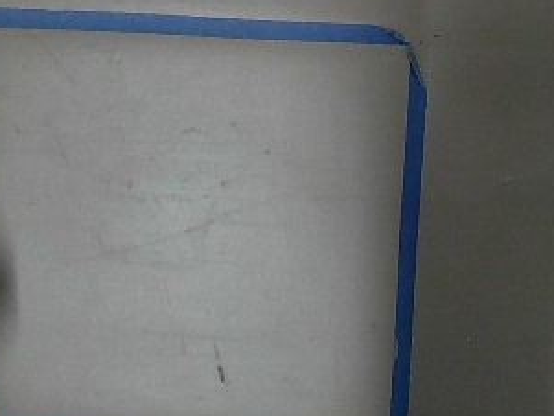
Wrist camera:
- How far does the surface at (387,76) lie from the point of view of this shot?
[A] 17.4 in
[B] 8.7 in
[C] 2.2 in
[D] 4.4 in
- A
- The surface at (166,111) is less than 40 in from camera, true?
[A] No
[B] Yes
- B
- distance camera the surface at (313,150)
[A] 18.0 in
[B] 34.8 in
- A
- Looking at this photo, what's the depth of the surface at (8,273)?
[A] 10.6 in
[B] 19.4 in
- B
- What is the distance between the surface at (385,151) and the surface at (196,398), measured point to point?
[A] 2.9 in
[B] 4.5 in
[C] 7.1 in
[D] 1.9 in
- C
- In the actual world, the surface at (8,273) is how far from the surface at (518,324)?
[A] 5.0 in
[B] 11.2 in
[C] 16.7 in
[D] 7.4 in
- B
